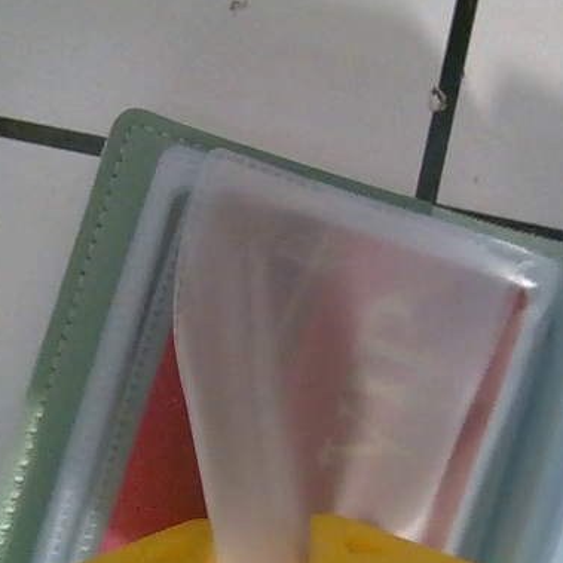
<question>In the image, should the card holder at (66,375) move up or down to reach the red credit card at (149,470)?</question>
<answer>Down.</answer>
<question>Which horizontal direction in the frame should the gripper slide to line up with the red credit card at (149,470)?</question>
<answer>Left.</answer>
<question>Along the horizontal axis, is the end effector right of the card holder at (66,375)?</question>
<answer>Yes.</answer>
